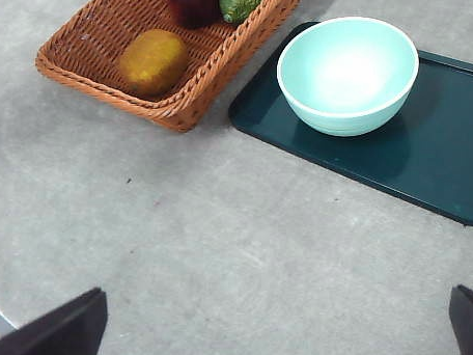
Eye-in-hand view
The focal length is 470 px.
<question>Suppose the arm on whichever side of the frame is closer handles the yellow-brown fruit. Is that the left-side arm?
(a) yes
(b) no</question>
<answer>(a)</answer>
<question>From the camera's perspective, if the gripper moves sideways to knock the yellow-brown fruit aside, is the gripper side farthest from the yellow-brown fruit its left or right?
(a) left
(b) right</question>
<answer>(b)</answer>
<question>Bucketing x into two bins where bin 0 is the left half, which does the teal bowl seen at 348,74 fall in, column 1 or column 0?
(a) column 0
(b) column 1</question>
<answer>(b)</answer>
